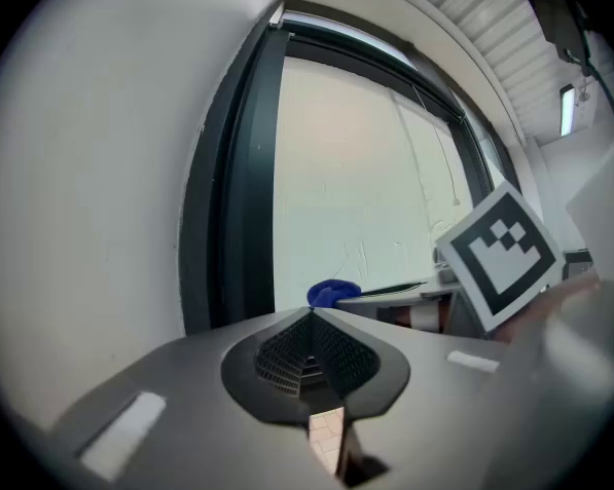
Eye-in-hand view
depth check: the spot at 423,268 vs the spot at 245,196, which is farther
the spot at 423,268
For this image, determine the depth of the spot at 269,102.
170 mm
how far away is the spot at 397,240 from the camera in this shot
315 mm
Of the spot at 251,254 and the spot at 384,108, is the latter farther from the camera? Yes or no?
yes
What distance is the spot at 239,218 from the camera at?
156 mm
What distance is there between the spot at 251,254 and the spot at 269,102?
218 mm
